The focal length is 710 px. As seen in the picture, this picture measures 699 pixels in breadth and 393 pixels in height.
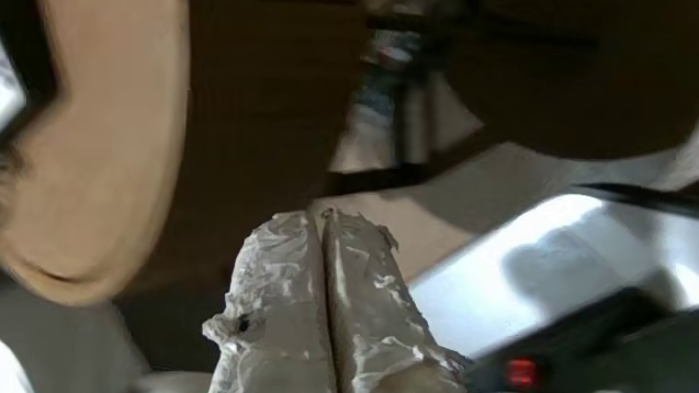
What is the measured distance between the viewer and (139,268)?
0.467 m

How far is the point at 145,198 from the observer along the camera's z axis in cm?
44.5

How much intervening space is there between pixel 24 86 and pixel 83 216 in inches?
3.95

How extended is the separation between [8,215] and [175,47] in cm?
28.9

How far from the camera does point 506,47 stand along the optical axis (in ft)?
3.103

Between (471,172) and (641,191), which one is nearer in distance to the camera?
(641,191)

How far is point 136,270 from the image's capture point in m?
0.469

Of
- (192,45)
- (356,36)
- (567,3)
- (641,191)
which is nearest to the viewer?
(192,45)

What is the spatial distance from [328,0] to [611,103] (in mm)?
502

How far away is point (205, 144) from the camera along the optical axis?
0.426 m

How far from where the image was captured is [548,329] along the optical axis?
0.651 metres

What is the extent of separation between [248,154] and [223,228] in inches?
2.34

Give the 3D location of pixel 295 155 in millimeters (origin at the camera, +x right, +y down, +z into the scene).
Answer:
(-39, -28, 489)

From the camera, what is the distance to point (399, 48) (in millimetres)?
1002

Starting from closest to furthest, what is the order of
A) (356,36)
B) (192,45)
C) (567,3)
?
1. (192,45)
2. (356,36)
3. (567,3)

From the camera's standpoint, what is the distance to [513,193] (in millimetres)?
961

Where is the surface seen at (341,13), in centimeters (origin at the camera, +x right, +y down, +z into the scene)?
(-0.8, -12.0, 48.6)

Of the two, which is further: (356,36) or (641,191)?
(641,191)

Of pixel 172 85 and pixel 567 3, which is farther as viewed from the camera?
pixel 567 3

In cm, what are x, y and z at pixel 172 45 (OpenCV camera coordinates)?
(-10.0, -8.5, 39.8)

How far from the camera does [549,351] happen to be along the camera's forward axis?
0.655m

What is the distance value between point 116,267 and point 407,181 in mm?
638

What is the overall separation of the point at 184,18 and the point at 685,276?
423mm
